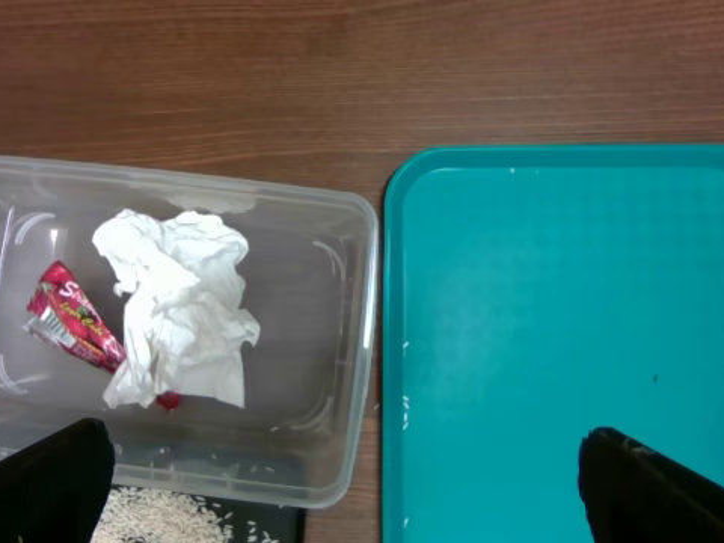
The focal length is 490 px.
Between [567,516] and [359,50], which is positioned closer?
[567,516]

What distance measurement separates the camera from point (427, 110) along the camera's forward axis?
405 millimetres

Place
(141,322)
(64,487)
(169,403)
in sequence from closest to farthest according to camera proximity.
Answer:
(64,487) → (141,322) → (169,403)

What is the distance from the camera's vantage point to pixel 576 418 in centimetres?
37.7

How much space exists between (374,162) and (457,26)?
136 mm

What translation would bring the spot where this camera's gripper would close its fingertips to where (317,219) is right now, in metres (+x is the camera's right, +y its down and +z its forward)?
(-0.028, -0.070, 0.247)

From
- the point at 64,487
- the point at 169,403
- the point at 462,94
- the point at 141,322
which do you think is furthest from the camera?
the point at 462,94

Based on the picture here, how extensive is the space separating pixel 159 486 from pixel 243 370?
0.356 ft

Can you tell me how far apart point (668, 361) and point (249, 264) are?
334 mm

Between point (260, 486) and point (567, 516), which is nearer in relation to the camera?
point (260, 486)

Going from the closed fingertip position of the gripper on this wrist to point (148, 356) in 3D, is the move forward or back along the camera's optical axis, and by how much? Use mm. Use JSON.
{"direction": "forward", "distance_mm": 226}

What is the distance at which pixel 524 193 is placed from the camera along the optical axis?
0.394m

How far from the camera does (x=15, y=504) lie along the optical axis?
67 mm

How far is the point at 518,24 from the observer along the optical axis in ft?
1.352

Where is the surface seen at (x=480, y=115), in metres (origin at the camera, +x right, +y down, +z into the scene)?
(0.097, -0.128, 0.404)

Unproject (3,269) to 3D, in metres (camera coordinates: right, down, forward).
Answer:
(-0.289, -0.002, 0.384)

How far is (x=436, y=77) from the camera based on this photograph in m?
0.408

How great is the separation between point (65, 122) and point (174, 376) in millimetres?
248

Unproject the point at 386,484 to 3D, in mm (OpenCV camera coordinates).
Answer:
(18, 160, 366)

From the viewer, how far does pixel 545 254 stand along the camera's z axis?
38.9cm

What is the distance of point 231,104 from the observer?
0.409 metres

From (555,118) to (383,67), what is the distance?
0.147m

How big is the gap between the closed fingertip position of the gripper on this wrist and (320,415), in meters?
0.295

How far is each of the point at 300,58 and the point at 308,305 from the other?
0.209 meters

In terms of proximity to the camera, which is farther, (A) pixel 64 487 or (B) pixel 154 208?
(B) pixel 154 208

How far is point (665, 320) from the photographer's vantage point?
1.257ft

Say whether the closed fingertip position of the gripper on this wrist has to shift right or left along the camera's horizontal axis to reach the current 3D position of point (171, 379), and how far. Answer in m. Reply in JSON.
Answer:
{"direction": "left", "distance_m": 0.126}
